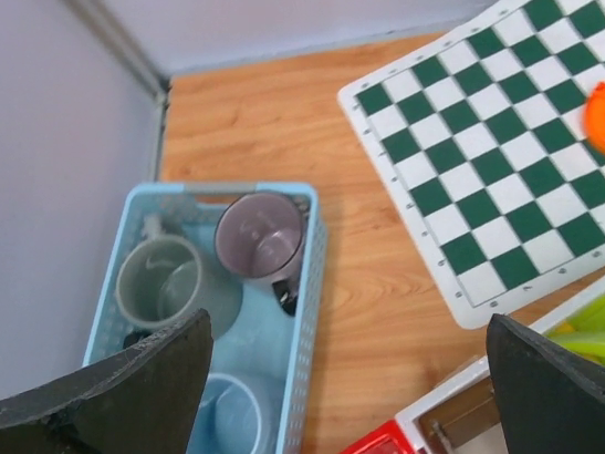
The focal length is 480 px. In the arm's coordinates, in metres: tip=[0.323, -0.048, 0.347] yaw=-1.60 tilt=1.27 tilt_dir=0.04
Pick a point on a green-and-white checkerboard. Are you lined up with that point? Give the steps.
Green-and-white checkerboard: at (519, 205)
Spot straight below the gripper: (415, 403)
Offset right in the image: about 0.110 m
Offset up in the image: about 0.204 m
Image right, in the arm's axes = (cos(yaw), sin(yaw)) = (cos(-1.60), sin(-1.60)) = (-0.029, -1.000)
Image up, in the arm's axes = (-sin(yaw), cos(yaw)) = (1.000, -0.029)
Move = offset right * image right + offset up * image up = 0.110 * (-0.029, -1.000) + 0.204 * (1.000, -0.029) = (0.201, -0.116) m
Goal = tip + move = (0.323, -0.048) + (0.201, -0.116) = (0.524, -0.164) m
Length of the move = sqrt(0.201^2 + (-0.116)^2) = 0.232 m
Lined up (within 0.02 m)? 0.232 >= 0.02, so no
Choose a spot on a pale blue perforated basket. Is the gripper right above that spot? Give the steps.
Pale blue perforated basket: at (268, 341)
Spot straight below the gripper: (415, 403)
Offset right in the image: about -0.158 m
Offset up in the image: about 0.071 m
Image right, in the arm's axes = (cos(yaw), sin(yaw)) = (cos(-1.60), sin(-1.60)) = (-0.029, -1.000)
Image up, in the arm's axes = (-sin(yaw), cos(yaw)) = (1.000, -0.029)
Move = offset right * image right + offset up * image up = -0.158 * (-0.029, -1.000) + 0.071 * (1.000, -0.029) = (0.076, 0.156) m
Goal = tip + move = (0.323, -0.048) + (0.076, 0.156) = (0.399, 0.108) m
Length of the move = sqrt(0.076^2 + 0.156^2) = 0.174 m
Lined up (within 0.02 m)? 0.174 >= 0.02, so no
